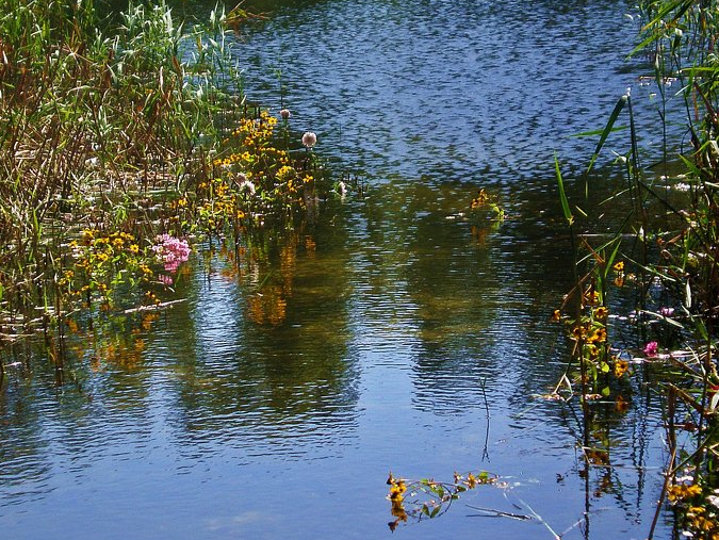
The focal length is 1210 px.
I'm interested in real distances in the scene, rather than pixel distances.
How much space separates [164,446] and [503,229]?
3238 millimetres

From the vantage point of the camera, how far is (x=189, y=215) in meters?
7.65

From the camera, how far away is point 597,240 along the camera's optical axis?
6651 mm

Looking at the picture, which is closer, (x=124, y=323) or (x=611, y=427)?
(x=611, y=427)

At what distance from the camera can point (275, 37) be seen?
16.2 m

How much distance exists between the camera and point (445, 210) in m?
7.60

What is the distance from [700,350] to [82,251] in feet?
11.7

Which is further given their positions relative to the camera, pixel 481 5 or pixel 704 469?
pixel 481 5

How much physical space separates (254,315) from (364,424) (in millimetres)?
1459

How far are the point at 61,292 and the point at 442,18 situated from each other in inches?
460

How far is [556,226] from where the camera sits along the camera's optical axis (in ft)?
23.5

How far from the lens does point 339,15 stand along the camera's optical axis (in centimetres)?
1803

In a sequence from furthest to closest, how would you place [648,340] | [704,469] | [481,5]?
1. [481,5]
2. [648,340]
3. [704,469]

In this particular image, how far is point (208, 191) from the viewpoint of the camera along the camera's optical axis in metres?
8.07

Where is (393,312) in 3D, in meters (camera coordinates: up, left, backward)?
(-0.20, -0.16, -5.75)

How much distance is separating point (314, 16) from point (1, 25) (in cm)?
1161

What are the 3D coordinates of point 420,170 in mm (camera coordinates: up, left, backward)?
(709, -434, -8719)

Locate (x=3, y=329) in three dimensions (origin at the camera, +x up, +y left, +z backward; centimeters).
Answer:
(-28, 167, -562)

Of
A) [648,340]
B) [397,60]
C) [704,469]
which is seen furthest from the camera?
[397,60]

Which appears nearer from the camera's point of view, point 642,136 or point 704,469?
point 704,469

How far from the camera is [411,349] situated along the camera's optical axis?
17.3 ft

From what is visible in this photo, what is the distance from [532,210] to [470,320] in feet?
7.11

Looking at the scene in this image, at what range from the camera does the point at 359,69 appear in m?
13.3
